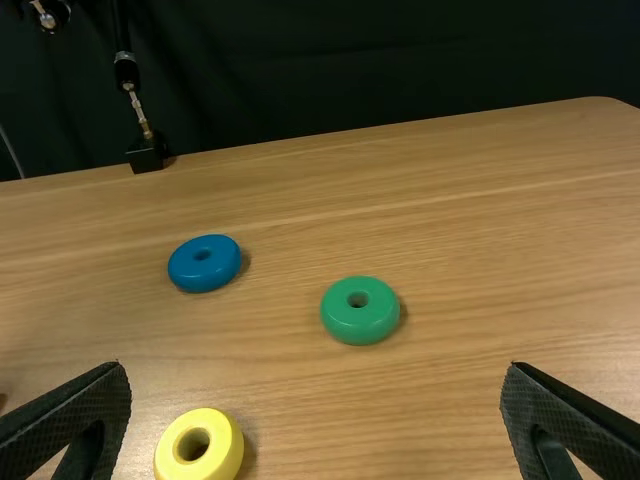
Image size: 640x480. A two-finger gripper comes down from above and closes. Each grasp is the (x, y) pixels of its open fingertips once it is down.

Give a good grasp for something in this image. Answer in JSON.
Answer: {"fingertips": [[307, 319], [413, 312]]}

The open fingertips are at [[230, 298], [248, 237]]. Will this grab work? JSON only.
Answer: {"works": false, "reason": "slips"}

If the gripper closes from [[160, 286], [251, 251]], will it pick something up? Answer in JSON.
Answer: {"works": true}

